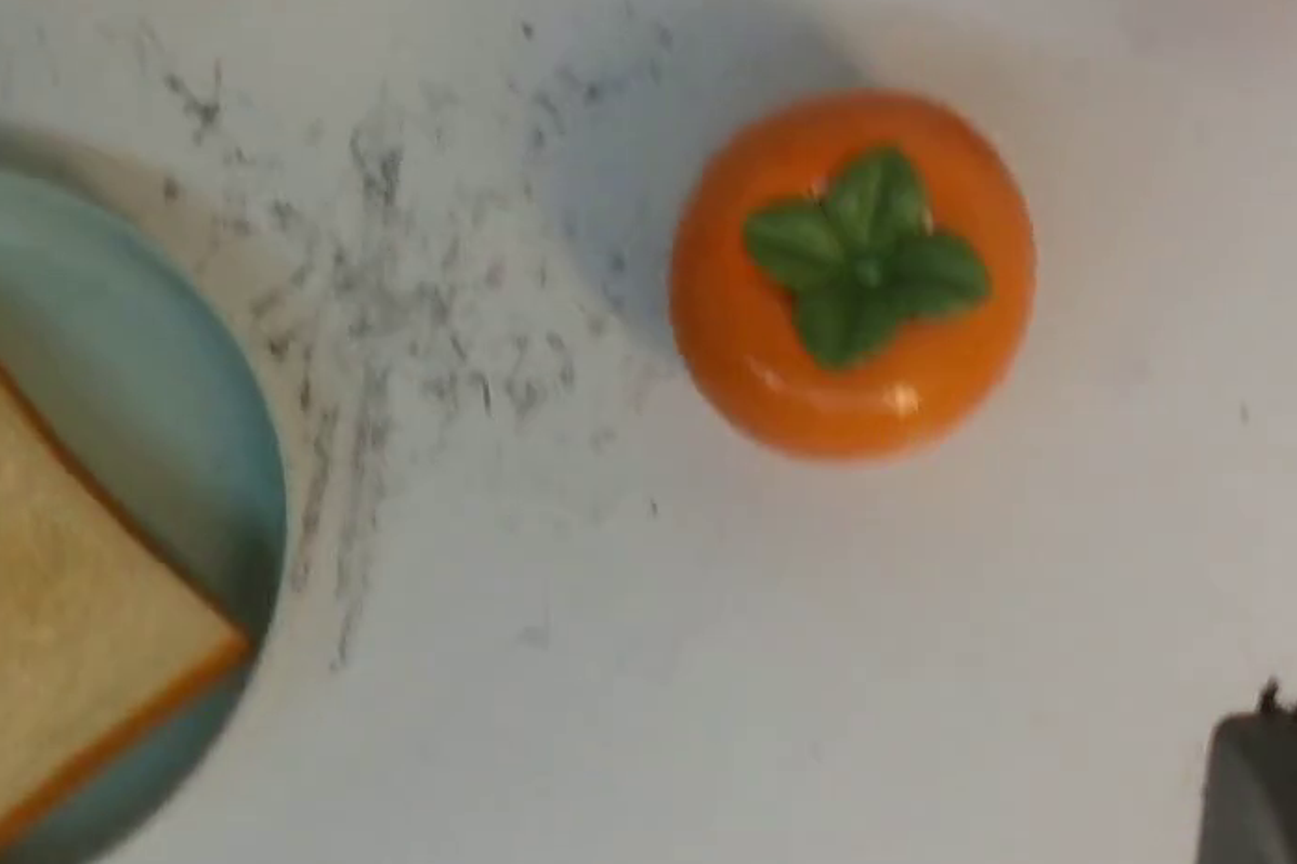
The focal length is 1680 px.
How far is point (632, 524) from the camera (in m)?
0.418
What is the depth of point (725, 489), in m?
0.419
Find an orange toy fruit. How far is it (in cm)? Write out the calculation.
Location: (857, 235)
Endpoints: (671, 274), (1034, 274)
Span in pixels = 1034 - 671 = 363 px
Actual span ≈ 8.0 cm
Depth = focal length × actual span / span in pixels = 1680 × 8.0 / 363 = 37.0 cm
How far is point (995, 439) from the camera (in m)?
0.420
